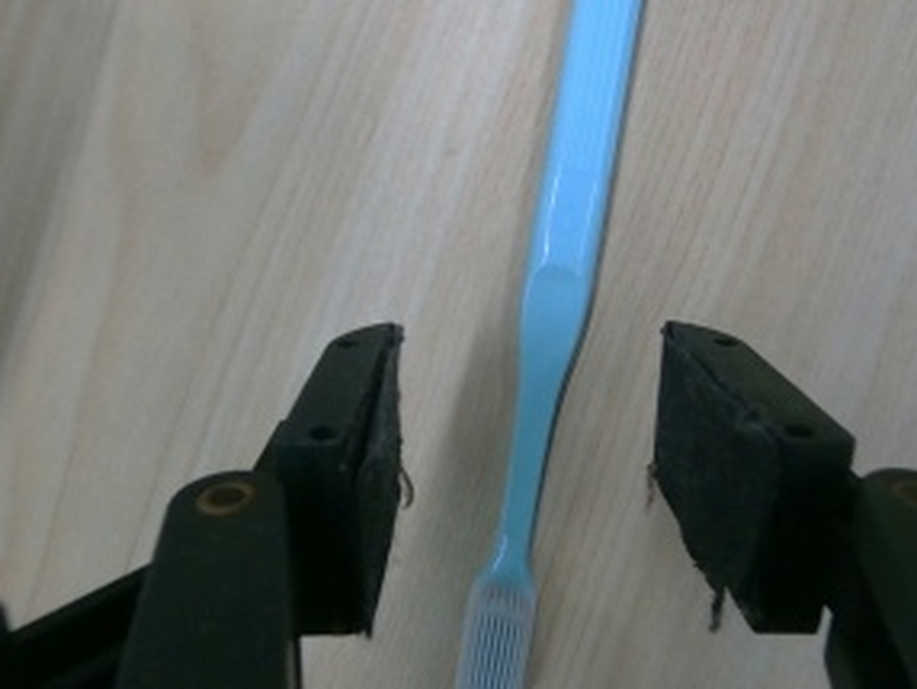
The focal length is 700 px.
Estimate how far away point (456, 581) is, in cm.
13.6
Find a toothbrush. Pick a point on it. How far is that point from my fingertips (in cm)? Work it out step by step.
Where the fingertips would meet: at (534, 373), depth ≈ 11.4 cm
Toothbrush: at (562, 293), depth ≈ 13.1 cm
Ahead = object depth - fingertip depth = 13.1 - 11.4 = 1.7 cm
Right of the fingertips ≈ 0.7 cm
Down from the fingertips ≈ -1.4 cm
Total distance = sqrt(ahead^2 + right^2 + down^2) = sqrt(1.7^2 + 0.7^2 + (-1.4)^2) = 2.3 cm
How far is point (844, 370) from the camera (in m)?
0.127
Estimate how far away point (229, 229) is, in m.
0.146
